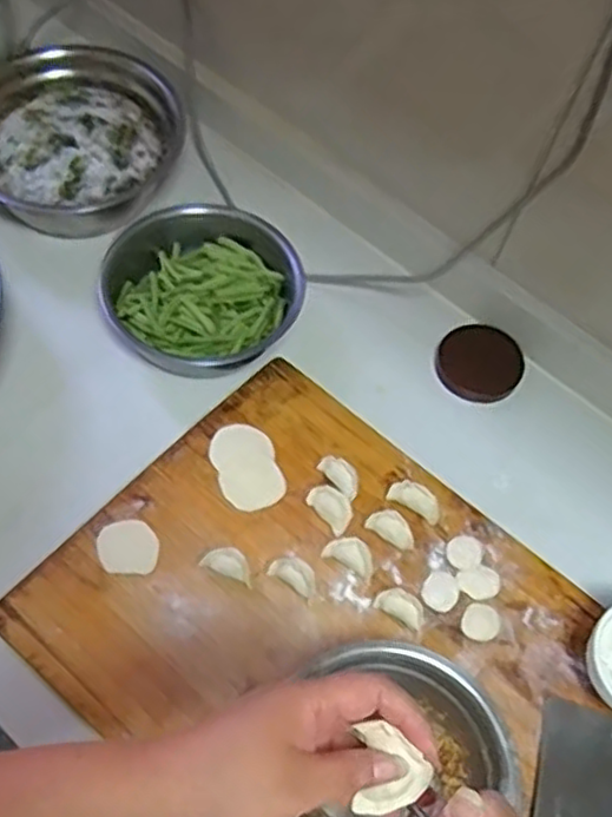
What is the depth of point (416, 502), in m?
0.654
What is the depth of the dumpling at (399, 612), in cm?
62.2
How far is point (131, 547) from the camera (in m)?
0.645
